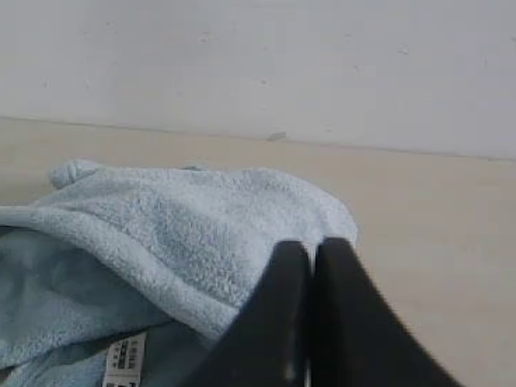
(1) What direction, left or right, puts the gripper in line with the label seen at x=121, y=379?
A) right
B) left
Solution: B
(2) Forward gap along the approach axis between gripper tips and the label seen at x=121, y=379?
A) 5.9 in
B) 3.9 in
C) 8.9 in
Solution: C
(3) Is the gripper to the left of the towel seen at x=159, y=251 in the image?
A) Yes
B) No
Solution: B
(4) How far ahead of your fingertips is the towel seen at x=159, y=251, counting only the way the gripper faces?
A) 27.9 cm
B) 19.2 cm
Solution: A
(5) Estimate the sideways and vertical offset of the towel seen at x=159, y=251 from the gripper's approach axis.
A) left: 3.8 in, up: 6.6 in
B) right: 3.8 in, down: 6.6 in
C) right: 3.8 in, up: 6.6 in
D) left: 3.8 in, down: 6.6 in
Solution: D
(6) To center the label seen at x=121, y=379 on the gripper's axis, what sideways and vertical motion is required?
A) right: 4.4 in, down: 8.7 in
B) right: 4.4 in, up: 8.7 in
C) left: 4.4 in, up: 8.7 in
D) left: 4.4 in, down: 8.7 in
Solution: D
